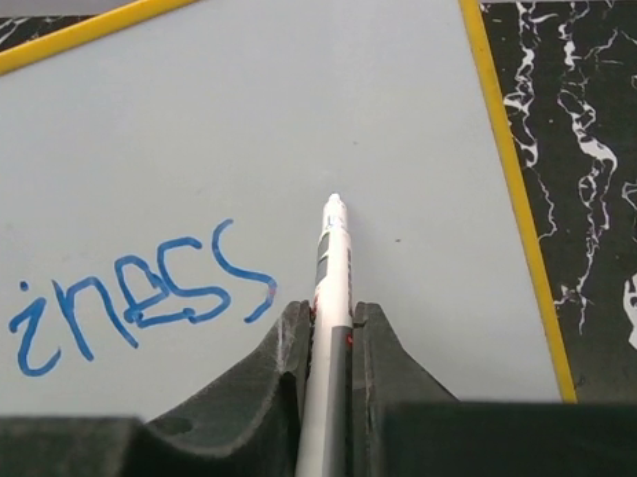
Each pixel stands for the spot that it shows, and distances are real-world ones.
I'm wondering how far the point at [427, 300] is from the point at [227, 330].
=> My estimate is 7.6 centimetres.
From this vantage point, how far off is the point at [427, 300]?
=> 22.6 centimetres.
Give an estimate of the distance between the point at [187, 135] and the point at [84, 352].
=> It's about 9.2 centimetres.
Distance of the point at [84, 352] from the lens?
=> It's about 22.8 centimetres away.
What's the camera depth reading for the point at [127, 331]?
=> Around 22.6 centimetres.
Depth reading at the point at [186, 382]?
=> Roughly 23.4 centimetres from the viewpoint.
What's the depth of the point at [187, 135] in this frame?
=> Estimated at 20.3 centimetres.
